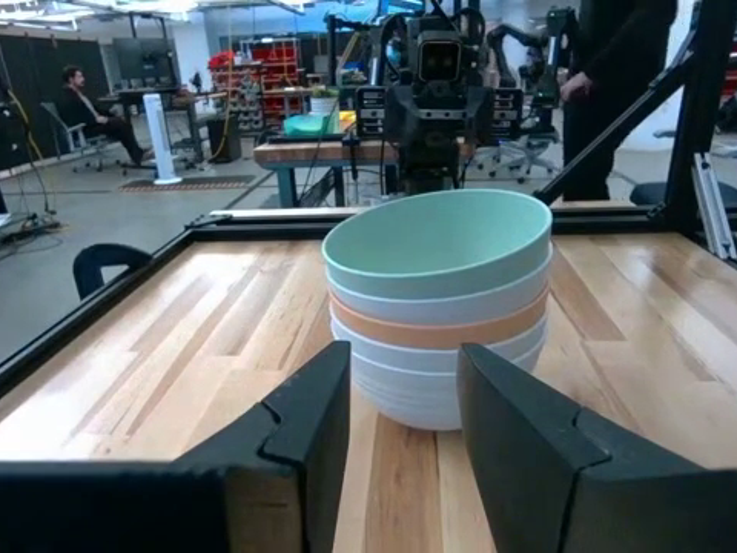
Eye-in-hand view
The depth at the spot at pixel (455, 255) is 39.7 cm.
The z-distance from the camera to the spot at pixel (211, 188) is 459.7 cm.
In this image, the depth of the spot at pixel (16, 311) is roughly 257.4 cm.
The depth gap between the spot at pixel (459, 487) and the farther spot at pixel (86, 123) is 426.5 cm.
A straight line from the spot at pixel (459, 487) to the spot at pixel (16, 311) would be 296.0 cm long.
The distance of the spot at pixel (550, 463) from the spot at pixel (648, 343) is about 44.2 cm.
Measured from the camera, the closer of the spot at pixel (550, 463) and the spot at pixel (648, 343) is the spot at pixel (550, 463).
